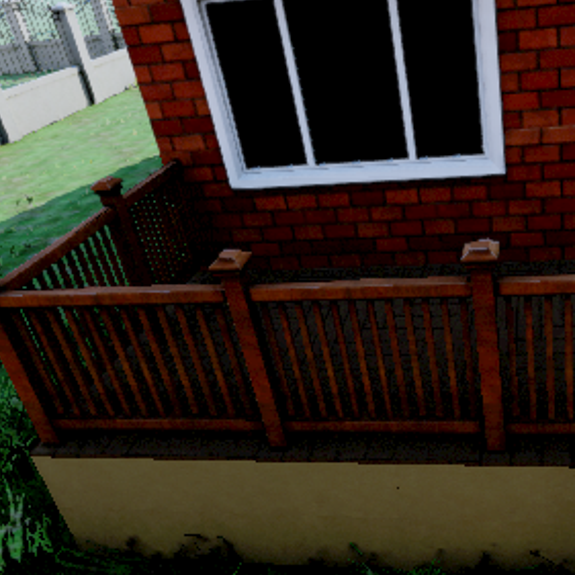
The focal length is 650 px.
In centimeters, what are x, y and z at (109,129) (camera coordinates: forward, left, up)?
(1453, 350, 327)

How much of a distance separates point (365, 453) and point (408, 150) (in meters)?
2.16

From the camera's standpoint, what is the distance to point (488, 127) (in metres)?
4.14

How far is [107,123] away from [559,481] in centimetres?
1385

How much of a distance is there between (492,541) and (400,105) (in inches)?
108

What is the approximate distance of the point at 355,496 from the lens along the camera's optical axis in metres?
3.38

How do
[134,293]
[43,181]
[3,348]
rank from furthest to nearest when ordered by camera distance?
1. [43,181]
2. [3,348]
3. [134,293]

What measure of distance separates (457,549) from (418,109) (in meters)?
2.72

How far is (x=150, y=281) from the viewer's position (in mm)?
4711

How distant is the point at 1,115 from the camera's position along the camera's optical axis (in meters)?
14.7

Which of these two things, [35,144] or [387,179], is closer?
[387,179]

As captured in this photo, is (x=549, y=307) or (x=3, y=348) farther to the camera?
(x=3, y=348)

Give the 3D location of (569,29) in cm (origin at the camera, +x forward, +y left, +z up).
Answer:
(367, -171, 158)

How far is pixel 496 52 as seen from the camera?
12.7ft

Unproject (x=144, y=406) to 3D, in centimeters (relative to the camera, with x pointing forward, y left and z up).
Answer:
(362, 69, -60)

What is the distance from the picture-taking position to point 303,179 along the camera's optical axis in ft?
15.6

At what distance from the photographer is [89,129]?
14855mm

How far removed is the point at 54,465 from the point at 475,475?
2284 millimetres

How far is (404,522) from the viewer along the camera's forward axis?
337cm

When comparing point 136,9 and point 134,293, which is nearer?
point 134,293

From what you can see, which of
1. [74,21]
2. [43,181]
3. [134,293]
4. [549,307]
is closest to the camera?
[549,307]

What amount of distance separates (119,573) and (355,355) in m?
1.80

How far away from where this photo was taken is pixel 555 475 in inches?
114
